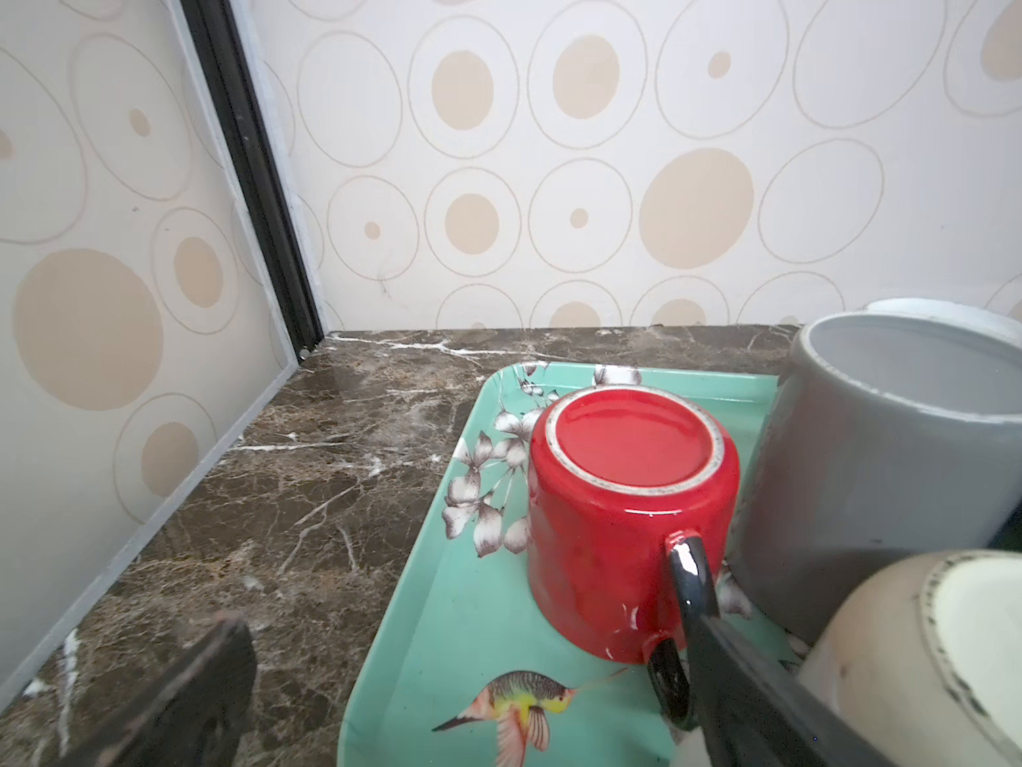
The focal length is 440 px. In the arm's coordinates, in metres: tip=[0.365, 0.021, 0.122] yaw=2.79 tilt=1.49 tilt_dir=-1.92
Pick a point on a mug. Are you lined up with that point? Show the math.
Mug: at (634, 472)
Where the gripper would land if lowered straight down: below the picture
Offset right in the picture ~ 0.062 m
Offset up in the picture ~ 0.075 m
Picture right, in the arm's axes = (cos(yaw), sin(yaw)) = (cos(2.79), sin(2.79)) = (-0.939, 0.344)
Picture up, in the arm's axes = (-sin(yaw), cos(yaw)) = (-0.344, -0.939)
Move = offset right * picture right + offset up * picture up = 0.062 * (-0.939, 0.344) + 0.075 * (-0.344, -0.939) = (-0.084, -0.049) m
Goal = tip + move = (0.365, 0.021) + (-0.084, -0.049) = (0.281, -0.028) m
Length of the move = sqrt((-0.084)**2 + (-0.049)**2) = 0.097 m
Lined up (within 0.02 m)? 0.097 >= 0.02, so no
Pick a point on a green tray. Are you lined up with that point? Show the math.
Green tray: at (463, 628)
Where the gripper would land if lowered straight down: below the picture
Offset right in the picture ~ -0.011 m
Offset up in the picture ~ 0.074 m
Picture right, in the arm's axes = (cos(yaw), sin(yaw)) = (cos(2.79), sin(2.79)) = (-0.939, 0.344)
Picture up, in the arm's axes = (-sin(yaw), cos(yaw)) = (-0.344, -0.939)
Move = offset right * picture right + offset up * picture up = -0.011 * (-0.939, 0.344) + 0.074 * (-0.344, -0.939) = (-0.015, -0.073) m
Goal = tip + move = (0.365, 0.021) + (-0.015, -0.073) = (0.350, -0.052) m
Length of the move = sqrt((-0.015)**2 + (-0.073)**2) = 0.075 m
Lined up (within 0.02 m)? 0.075 >= 0.02, so no
